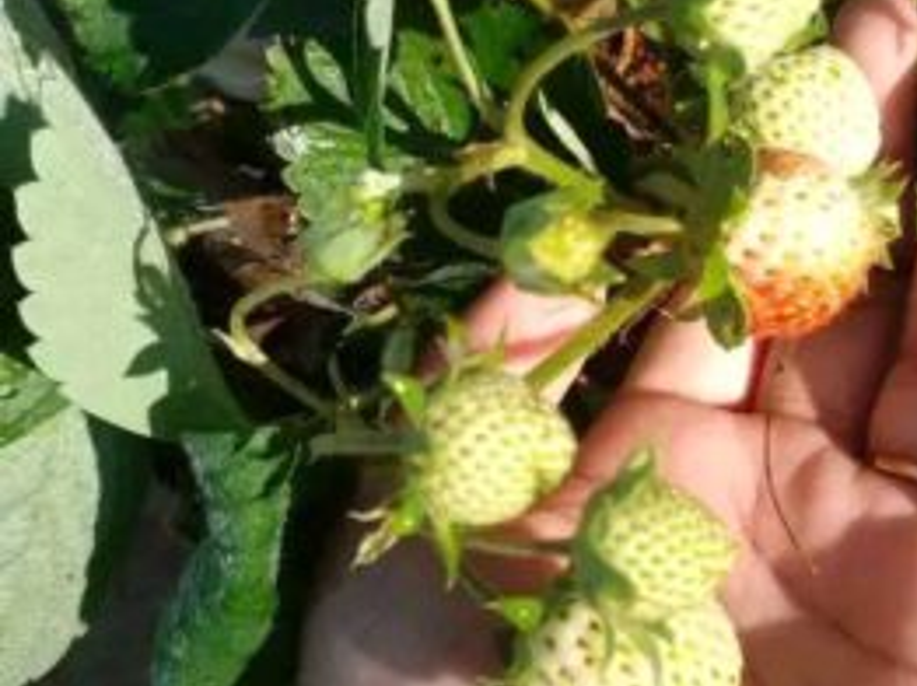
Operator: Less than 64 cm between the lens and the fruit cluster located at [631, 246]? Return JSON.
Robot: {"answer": true}
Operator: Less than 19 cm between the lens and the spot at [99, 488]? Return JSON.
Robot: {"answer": false}
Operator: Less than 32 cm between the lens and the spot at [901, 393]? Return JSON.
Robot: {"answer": false}
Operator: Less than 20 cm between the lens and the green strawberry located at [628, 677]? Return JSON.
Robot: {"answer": false}
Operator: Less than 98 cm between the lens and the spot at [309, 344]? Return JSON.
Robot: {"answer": true}
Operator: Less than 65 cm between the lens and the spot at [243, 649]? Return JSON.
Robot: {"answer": true}
